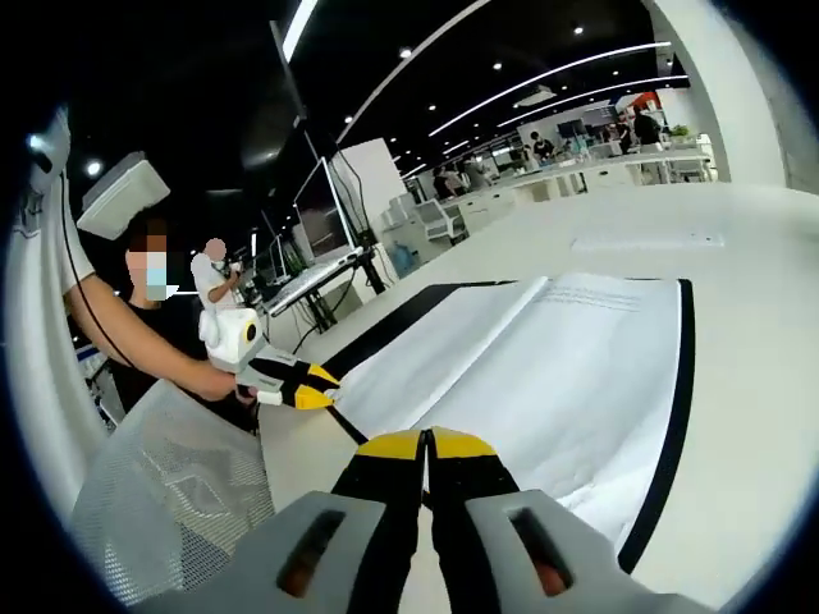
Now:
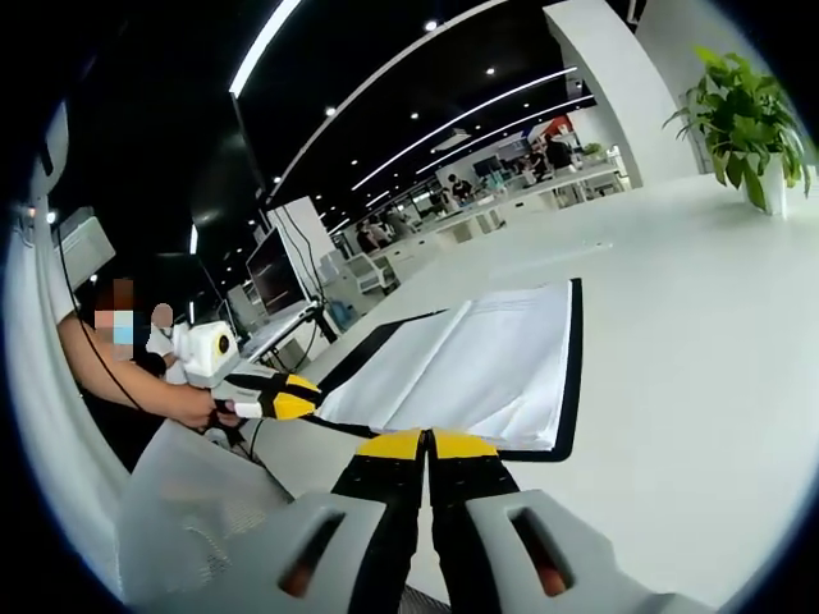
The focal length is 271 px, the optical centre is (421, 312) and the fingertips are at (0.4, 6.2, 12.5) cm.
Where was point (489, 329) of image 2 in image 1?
[571, 324]
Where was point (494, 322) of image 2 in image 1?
[579, 318]
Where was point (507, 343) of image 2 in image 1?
[597, 351]
